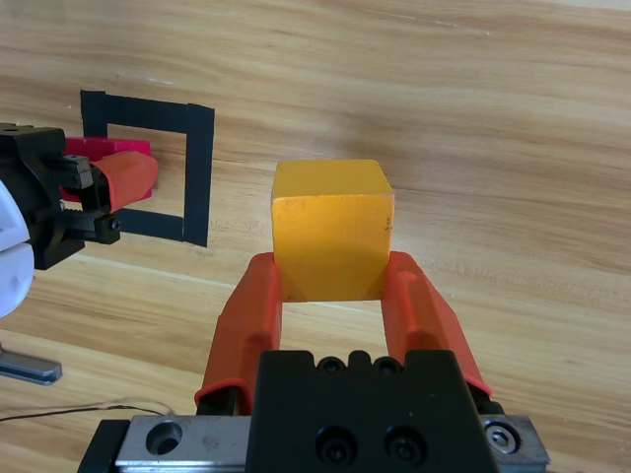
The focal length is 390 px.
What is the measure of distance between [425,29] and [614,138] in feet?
0.439

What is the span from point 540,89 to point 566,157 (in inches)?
1.80

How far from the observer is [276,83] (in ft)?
0.834

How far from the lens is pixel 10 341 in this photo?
36.0cm

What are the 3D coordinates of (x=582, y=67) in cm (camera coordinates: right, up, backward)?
(15.7, 10.4, -22.5)

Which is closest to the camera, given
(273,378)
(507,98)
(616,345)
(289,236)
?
(273,378)

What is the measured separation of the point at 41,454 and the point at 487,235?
0.484 m

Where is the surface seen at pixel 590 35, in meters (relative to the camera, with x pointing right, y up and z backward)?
(0.158, 0.120, -0.220)

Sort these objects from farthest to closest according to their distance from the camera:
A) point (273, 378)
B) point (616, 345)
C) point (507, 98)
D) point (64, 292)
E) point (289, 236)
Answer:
1. point (64, 292)
2. point (616, 345)
3. point (507, 98)
4. point (289, 236)
5. point (273, 378)

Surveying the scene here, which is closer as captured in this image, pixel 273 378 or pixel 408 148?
pixel 273 378

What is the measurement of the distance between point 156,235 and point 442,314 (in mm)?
253

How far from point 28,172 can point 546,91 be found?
28.3 centimetres

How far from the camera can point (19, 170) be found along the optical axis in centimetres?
17.0

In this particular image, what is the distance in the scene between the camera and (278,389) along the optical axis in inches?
2.91

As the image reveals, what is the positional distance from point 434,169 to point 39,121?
0.958 feet

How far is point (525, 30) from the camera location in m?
0.224

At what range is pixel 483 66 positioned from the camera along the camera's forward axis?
0.233 meters

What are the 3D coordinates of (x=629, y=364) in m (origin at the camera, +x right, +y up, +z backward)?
(0.226, -0.086, -0.275)

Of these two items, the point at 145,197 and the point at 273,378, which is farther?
the point at 145,197

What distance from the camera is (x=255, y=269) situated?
0.432 feet

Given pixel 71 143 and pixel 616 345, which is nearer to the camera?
pixel 71 143

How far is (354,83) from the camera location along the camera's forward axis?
0.810 feet

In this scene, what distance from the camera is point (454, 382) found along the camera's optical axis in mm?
75
